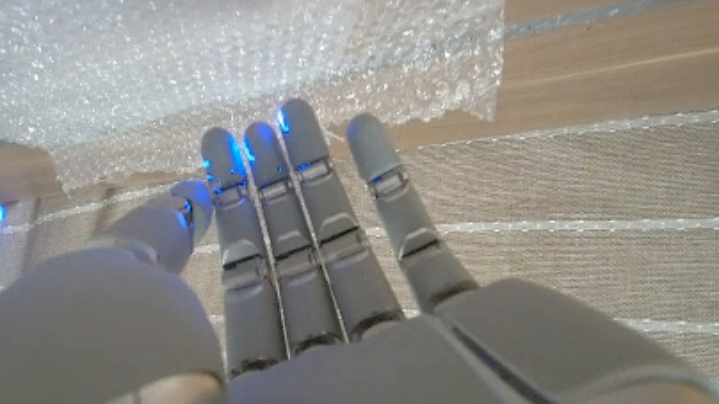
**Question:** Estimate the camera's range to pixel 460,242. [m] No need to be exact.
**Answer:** About 0.57 m

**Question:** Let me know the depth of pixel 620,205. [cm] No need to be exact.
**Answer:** About 55 cm

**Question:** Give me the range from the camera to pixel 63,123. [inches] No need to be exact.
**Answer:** About 13 in

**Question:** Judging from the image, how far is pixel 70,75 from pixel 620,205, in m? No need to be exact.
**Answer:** About 0.59 m

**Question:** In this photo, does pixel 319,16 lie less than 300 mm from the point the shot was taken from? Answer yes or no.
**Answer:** Yes

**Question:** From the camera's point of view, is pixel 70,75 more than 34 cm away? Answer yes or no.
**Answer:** No

